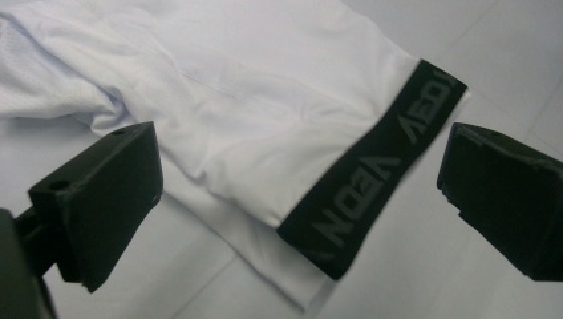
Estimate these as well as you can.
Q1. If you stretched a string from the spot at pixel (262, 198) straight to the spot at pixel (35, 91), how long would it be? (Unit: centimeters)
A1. 12.8

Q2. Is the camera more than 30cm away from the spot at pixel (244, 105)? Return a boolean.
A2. False

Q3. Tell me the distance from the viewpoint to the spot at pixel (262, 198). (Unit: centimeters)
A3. 13.9

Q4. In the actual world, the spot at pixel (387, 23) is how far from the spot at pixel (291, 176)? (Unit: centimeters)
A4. 19.0

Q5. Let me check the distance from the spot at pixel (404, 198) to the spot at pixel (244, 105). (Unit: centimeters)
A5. 11.5

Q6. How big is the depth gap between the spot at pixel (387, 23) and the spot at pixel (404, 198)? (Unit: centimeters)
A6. 7.5

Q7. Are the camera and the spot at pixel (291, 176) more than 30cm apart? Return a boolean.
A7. False

